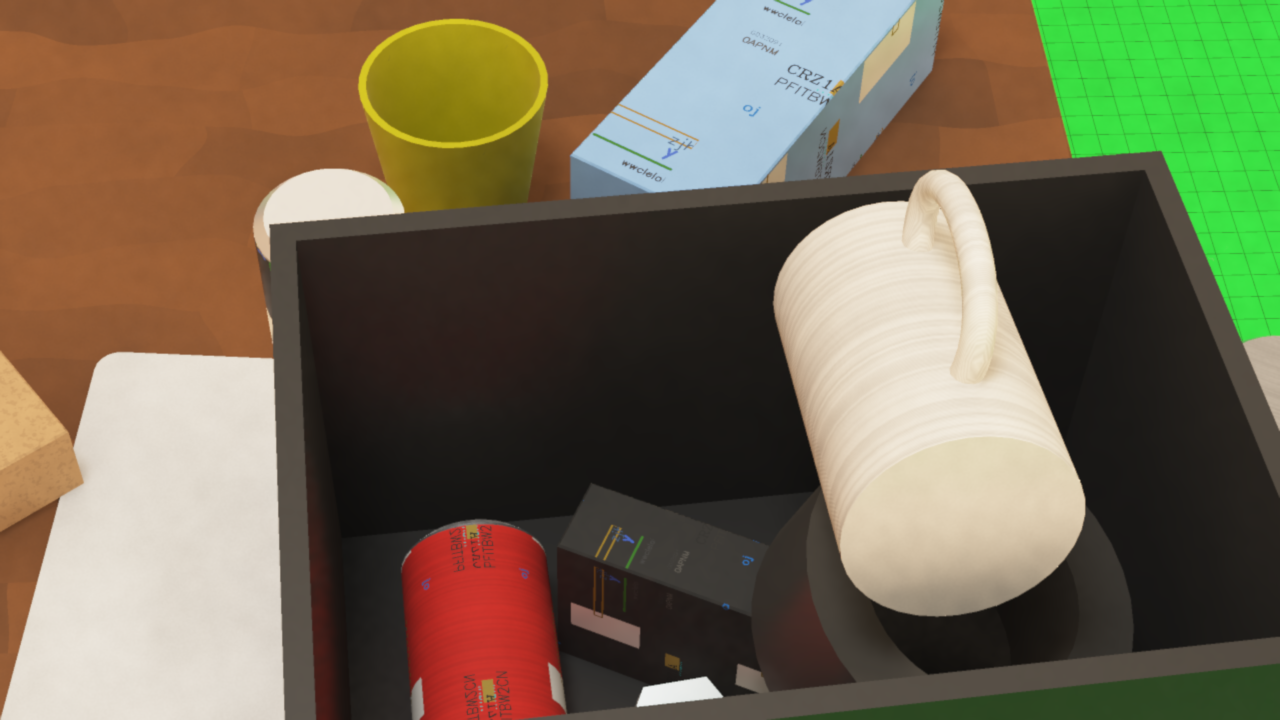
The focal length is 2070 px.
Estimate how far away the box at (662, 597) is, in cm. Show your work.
Real size ≈ 7.2 cm
Edges: (557, 561), (751, 629)
Apparent size = √((751 − 557)² + (629 − 561)²) = 206 px
Distance from the camera = focal length × real size / apparent size = 2070 × 7.2 / 206 = 72.3 cm
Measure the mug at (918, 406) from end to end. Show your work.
Real size ≈ 13.3 cm
Edges: (846, 212), (992, 606)
Apparent size = √((992 − 846)² + (606 − 212)²) = 420 px
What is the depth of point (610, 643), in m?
0.746
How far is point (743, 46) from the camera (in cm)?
88.4
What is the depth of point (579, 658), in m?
0.764
